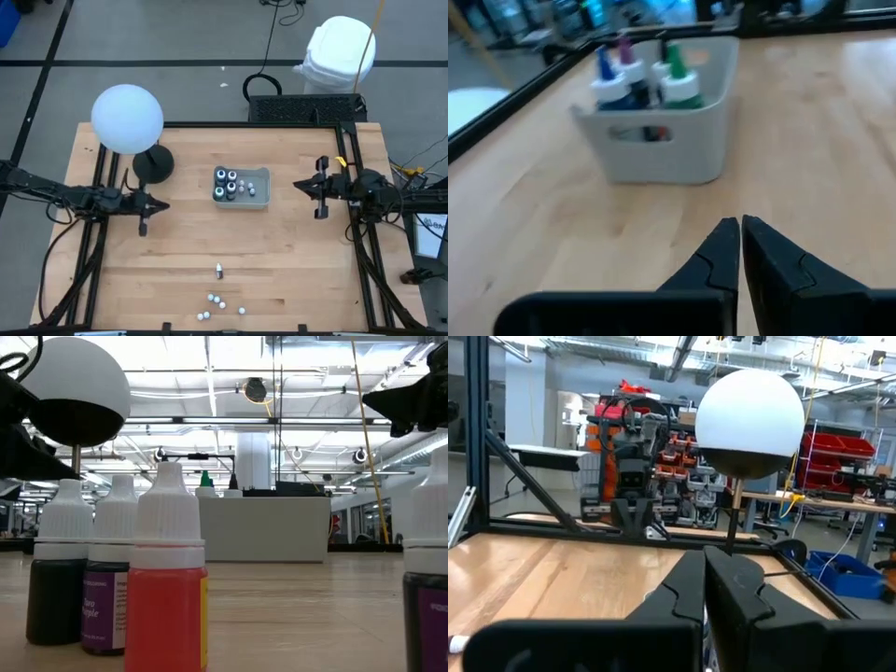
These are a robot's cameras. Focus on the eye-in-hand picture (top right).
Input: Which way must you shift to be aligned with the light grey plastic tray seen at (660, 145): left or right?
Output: Left.
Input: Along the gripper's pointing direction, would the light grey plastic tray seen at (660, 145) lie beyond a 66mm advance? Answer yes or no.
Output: Yes.
